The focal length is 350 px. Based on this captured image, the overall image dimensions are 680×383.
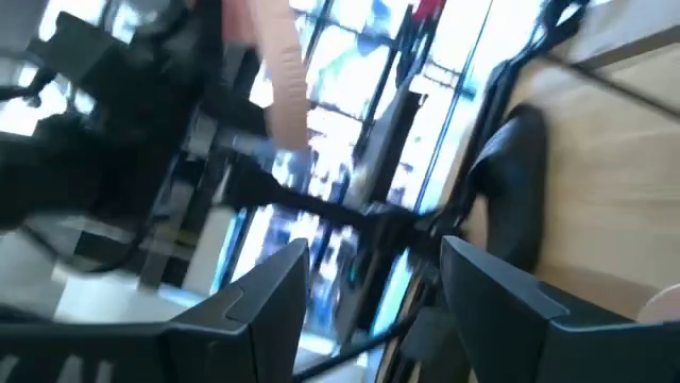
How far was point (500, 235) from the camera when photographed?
1.446 feet

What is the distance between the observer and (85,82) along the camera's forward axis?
0.226 metres

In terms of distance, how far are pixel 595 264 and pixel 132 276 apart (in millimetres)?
3685

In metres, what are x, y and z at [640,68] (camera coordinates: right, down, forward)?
(0.309, -0.129, 0.359)

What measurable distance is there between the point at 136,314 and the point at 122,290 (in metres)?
0.249

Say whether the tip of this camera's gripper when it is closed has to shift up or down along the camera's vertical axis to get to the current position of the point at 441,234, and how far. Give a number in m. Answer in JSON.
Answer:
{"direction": "down", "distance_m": 0.058}

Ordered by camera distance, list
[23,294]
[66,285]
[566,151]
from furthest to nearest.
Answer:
[66,285] → [23,294] → [566,151]

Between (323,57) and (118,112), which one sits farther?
(323,57)

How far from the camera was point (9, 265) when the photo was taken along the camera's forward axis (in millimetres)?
2559

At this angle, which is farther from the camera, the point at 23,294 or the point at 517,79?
the point at 23,294

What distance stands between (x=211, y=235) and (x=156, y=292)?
70.5 centimetres

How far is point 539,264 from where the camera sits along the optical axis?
1.309 ft

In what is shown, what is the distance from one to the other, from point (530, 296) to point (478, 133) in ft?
2.172

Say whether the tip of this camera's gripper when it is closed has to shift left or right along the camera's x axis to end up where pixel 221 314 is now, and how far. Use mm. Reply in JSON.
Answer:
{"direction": "left", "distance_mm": 33}

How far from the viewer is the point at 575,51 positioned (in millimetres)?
480

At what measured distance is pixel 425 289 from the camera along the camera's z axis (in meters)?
0.630

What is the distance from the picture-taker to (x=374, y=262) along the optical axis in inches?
36.52

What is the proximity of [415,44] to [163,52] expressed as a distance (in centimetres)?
243.4

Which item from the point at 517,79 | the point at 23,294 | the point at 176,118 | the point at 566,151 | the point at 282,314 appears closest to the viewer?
the point at 282,314

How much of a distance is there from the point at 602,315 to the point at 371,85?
354.5cm

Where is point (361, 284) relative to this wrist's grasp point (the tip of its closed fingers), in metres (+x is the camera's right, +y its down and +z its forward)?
(0.031, 0.239, 0.844)

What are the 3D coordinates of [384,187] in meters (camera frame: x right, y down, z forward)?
(0.103, -0.011, 0.957)

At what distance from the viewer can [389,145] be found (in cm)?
97.2

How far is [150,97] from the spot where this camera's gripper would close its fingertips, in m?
0.236

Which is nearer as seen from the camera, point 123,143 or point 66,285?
point 123,143

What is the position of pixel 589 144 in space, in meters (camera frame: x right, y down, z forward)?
(0.278, -0.054, 0.391)

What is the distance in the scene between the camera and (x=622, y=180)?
33.1 cm
